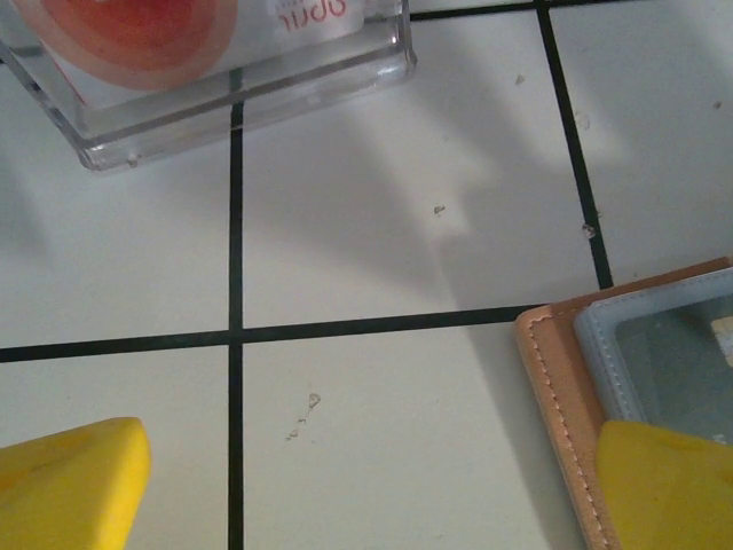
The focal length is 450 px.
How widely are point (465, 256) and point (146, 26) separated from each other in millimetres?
106

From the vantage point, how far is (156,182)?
0.135 metres

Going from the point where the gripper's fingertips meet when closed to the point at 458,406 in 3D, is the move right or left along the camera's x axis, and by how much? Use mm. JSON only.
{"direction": "right", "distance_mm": 22}

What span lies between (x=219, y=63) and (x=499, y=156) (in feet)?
0.292

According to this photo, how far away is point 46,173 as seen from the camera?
0.138 m

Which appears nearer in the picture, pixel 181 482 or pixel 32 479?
pixel 32 479

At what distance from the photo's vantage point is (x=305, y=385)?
4.60 inches

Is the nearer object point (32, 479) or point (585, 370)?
point (32, 479)

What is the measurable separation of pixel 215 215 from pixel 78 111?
53 millimetres

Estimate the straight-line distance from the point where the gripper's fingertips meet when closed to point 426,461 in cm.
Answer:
2.4

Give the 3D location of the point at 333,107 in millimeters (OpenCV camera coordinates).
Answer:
(-9, -52, 139)

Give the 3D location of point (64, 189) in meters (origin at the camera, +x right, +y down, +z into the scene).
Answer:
(-0.091, -0.027, 0.136)

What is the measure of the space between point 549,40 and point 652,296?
87 mm

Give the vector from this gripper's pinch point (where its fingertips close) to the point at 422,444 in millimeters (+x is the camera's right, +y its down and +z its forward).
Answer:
(13, 7, 18)

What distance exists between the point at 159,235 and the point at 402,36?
97 mm

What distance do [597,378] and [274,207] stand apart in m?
0.096

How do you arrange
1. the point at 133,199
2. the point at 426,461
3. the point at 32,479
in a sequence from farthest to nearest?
the point at 133,199, the point at 426,461, the point at 32,479

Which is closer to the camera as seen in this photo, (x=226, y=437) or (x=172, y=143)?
(x=226, y=437)

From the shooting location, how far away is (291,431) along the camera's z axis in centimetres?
11.4

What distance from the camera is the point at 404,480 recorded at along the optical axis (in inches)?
4.31

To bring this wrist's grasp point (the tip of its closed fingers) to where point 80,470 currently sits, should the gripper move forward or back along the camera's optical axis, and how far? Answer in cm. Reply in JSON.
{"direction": "back", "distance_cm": 2.1}

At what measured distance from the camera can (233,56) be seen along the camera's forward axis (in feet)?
0.451

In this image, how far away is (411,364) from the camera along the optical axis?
11.7 cm

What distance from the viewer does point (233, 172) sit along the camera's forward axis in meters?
0.135

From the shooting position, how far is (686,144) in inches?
5.11

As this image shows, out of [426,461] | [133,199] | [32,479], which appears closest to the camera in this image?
[32,479]

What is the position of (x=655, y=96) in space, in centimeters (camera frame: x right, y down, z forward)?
(8.7, -5.4, 13.5)
